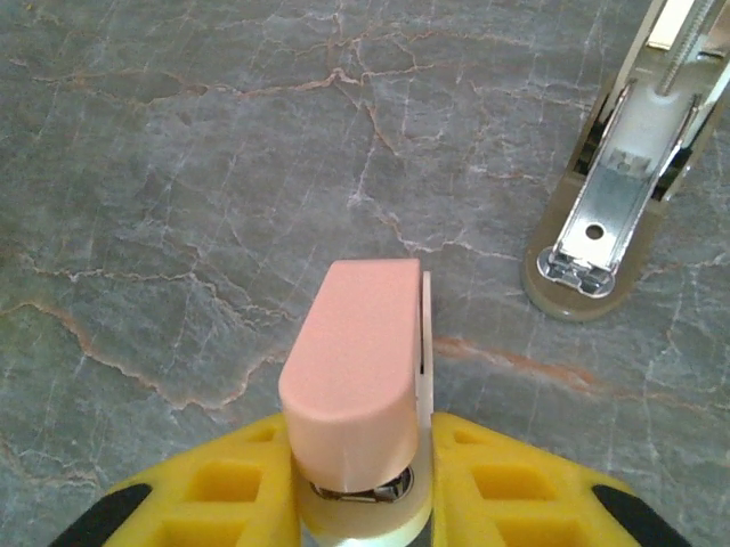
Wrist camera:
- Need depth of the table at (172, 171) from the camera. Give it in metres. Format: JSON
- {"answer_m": 0.168}
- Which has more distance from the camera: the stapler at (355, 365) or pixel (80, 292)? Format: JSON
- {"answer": "pixel (80, 292)"}
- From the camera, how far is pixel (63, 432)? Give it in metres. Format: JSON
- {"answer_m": 0.143}
